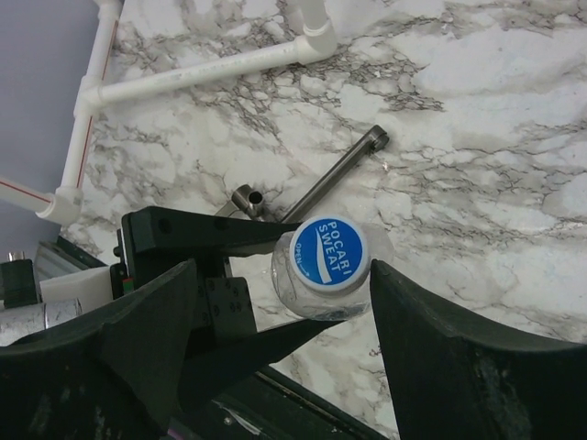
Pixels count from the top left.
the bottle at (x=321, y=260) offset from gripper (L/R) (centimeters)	1.5 right
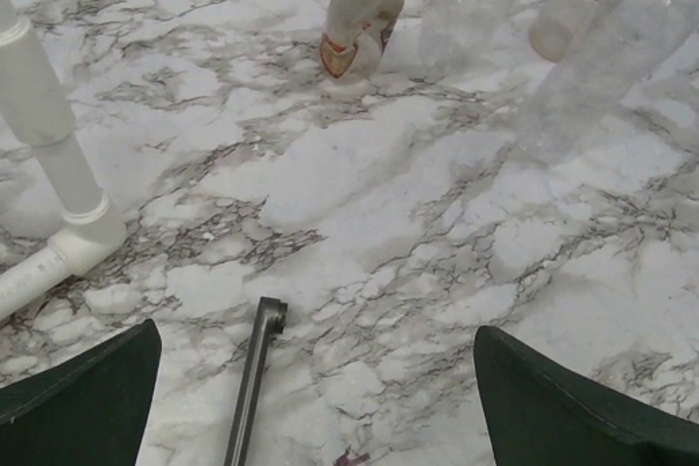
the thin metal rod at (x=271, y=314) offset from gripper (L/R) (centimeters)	4.2 left
